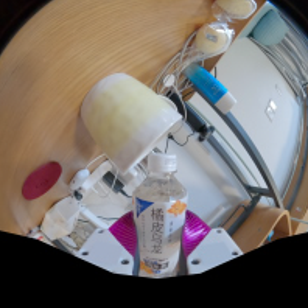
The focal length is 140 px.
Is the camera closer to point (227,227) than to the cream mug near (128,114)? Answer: No.
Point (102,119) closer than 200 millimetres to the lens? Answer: Yes.
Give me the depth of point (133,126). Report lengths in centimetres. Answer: Estimated at 10.3 centimetres.
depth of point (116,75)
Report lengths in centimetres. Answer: The depth is 11.7 centimetres.
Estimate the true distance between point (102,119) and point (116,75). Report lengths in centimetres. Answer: Approximately 5.0 centimetres.
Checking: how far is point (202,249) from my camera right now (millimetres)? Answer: Roughly 67 millimetres from the viewpoint.
